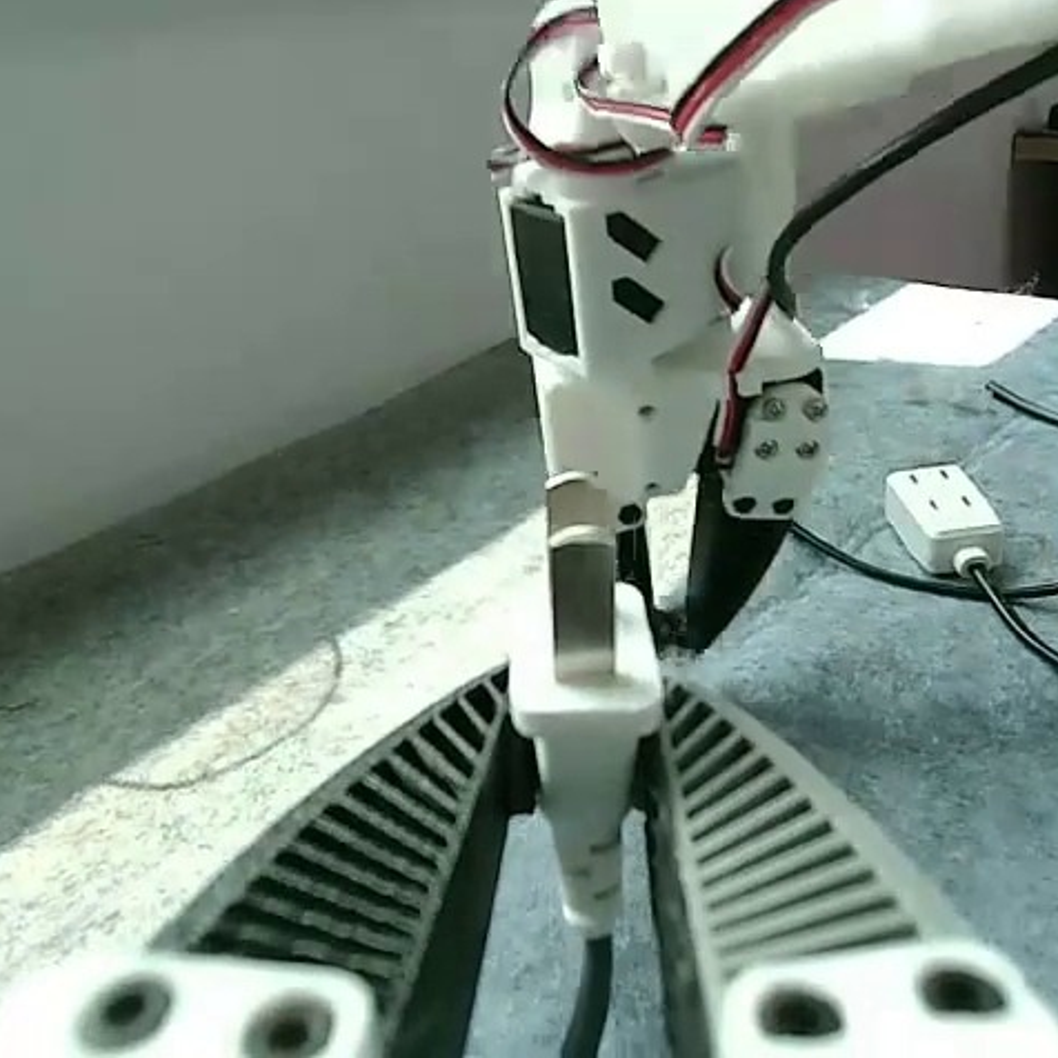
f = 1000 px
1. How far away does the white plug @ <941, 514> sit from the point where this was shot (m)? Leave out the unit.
0.365
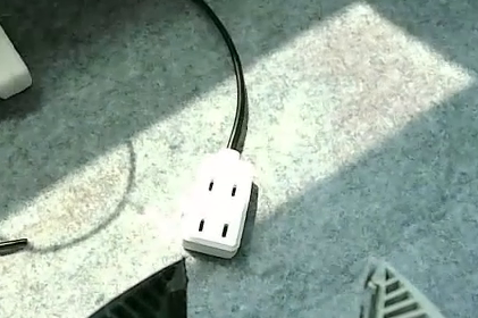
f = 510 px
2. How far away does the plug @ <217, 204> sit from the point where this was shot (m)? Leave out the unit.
0.257
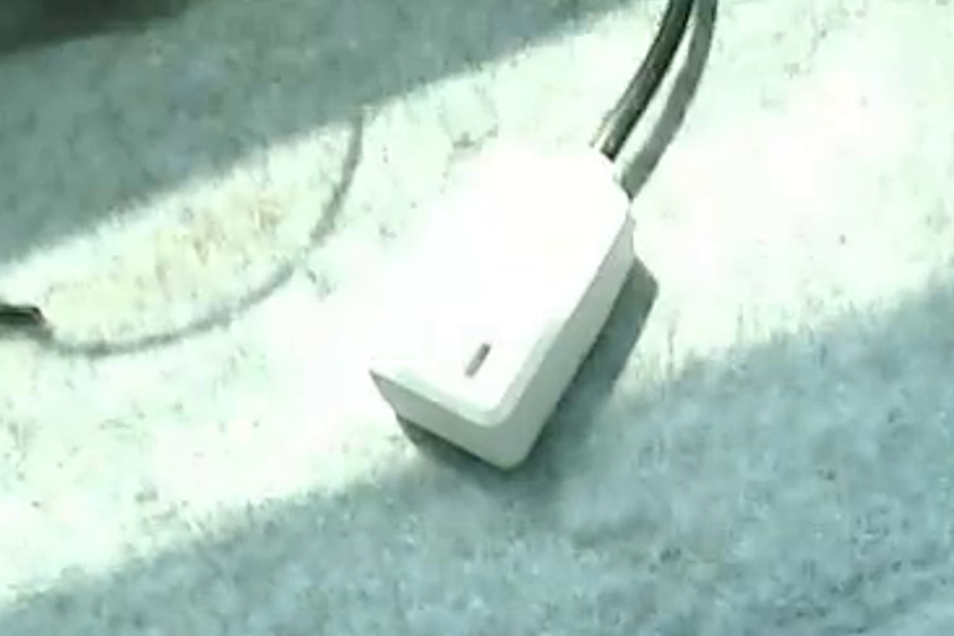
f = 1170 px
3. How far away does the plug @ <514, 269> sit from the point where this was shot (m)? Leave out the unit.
0.199
